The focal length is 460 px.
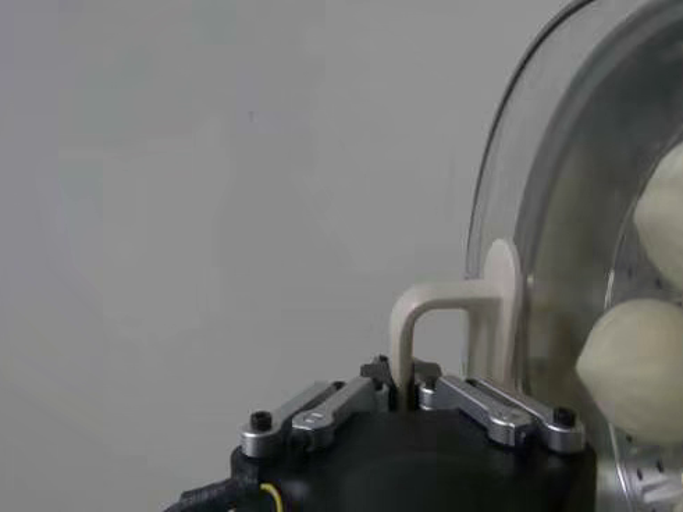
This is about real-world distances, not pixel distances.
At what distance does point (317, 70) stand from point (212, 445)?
433 millimetres

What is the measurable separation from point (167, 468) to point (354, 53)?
51.0 centimetres

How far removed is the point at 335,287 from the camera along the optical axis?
505mm

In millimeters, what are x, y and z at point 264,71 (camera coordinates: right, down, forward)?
(-80, -195, 492)

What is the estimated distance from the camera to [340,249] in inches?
19.73

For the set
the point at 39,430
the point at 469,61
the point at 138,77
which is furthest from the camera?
the point at 39,430

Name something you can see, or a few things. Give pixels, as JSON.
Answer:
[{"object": "glass lid", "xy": [557, 209]}]

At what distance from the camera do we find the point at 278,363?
20.34 inches

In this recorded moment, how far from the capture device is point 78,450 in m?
0.555

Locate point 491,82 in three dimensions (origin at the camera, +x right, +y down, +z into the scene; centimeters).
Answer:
(15.9, -18.3, 47.4)

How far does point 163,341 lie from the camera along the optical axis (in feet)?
1.750

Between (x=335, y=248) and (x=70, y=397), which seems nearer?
(x=335, y=248)

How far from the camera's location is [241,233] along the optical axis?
512 mm

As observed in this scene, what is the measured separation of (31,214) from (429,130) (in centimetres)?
46.2

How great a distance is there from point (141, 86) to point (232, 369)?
0.328 m

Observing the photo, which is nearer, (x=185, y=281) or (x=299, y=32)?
(x=299, y=32)

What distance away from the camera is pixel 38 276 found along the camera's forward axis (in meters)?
0.551

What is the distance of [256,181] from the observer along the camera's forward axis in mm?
505
